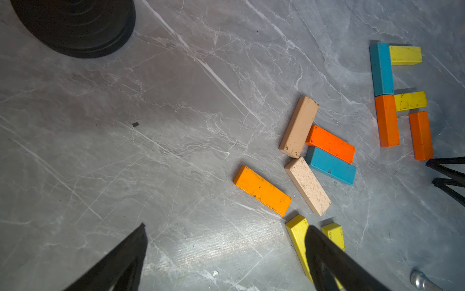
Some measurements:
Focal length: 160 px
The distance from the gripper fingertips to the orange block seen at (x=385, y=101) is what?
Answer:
37.0 cm
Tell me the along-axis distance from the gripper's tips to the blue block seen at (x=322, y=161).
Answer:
15.0 cm
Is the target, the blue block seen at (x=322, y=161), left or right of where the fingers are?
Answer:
Right
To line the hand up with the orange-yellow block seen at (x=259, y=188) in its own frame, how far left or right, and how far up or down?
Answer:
4.3 cm to the right; 6.5 cm down
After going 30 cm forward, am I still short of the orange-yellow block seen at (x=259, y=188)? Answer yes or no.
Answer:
No
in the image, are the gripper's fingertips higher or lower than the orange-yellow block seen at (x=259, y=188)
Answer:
Lower
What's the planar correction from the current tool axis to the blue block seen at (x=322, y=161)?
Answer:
14.7 cm to the right; 4.9 cm down
